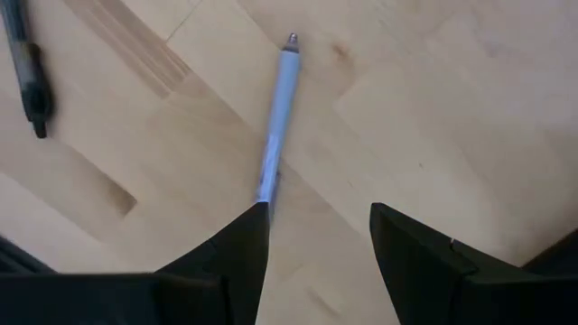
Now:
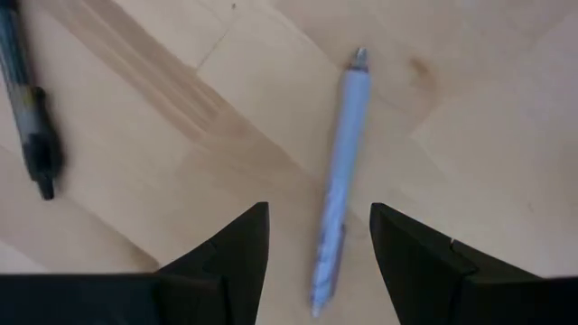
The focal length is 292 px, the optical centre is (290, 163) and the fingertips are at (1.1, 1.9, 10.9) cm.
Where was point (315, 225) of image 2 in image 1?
[255, 170]
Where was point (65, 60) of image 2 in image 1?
[58, 23]
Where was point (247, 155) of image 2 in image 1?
[204, 112]
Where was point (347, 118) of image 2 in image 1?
[281, 87]
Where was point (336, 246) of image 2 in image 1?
[271, 188]
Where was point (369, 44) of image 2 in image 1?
[301, 30]
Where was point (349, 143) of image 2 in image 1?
[282, 107]
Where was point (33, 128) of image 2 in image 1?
[30, 78]
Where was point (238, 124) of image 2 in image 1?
[199, 86]
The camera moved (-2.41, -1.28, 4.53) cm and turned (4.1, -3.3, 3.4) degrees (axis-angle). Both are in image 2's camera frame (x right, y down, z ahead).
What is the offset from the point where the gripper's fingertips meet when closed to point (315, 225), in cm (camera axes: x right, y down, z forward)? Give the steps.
Same point in image 1: (255, 170)
Lens distortion: small
With the camera's turn undone = (255, 170) rotated by (-4.1, 3.3, -3.4) degrees = (273, 192)
Disparity in x = 273 - 315 = -42 px
Pixels from centre = 273 - 290 = -17 px
Depth = (focal length × move right - pixels from centre × move ahead) / disparity = (292 × (-2.41) - (-17) × 4.53) / (-42) = (-703.72 - (-77.01)) / (-42) = -626.71 / (-42) = 14.9 cm
Right of the camera = (x - centre x) × depth / focal length = (315 - 290) × 14.9 / 292 = 1.3 cm
Down from the camera = (y - centre y) × depth / focal length = (225 - 163) × 14.9 / 292 = 3.2 cm
Offset = (right, down, depth) - fingertips = (1.3, 3.2, 14.9) - (1.1, 1.9, 10.9) = (0.2, 1.3, 4.0) cm
Is that point where the fingertips would close? no
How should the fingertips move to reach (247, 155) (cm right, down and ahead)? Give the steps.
Same point in image 1: (204, 112)
Lens distortion: small
With the camera's turn undone = (204, 112) rotated by (-4.1, 3.3, -3.4) degrees = (221, 138)
Disparity in x = 221 - 247 = -26 px
Pixels from centre = 221 - 290 = -69 px
Depth = (focal length × move right - pixels from centre × move ahead) / disparity = (292 × (-2.41) - (-69) × 4.53) / (-26) = (-703.72 - (-312.57)) / (-26) = -391.15 / (-26) = 15.0 cm
Right of the camera = (x - centre x) × depth / focal length = (247 - 290) × 15.0 / 292 = -2.2 cm
Down from the camera = (y - centre y) × depth / focal length = (155 - 163) × 15.0 / 292 = -0.4 cm
Offset = (right, down, depth) - fingertips = (-2.2, -0.4, 15.0) - (1.1, 1.9, 10.9) = (-3.3, -2.3, 4.1) cm
Is that point where the fingertips would close? no
